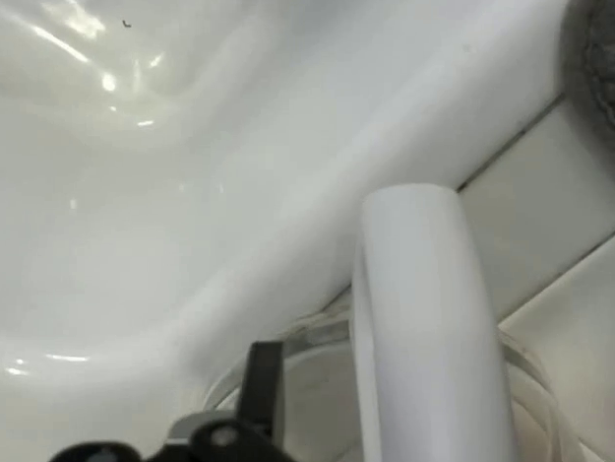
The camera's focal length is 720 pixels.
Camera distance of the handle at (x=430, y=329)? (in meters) 0.165 m.
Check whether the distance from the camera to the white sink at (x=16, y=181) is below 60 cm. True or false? True.
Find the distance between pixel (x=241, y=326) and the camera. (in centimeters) 26.9 cm.
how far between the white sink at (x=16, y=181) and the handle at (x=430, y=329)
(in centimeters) 26.0 cm.
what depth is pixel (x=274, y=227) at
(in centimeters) 25.7 cm.
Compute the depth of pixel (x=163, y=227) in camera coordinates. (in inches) 13.6 in.
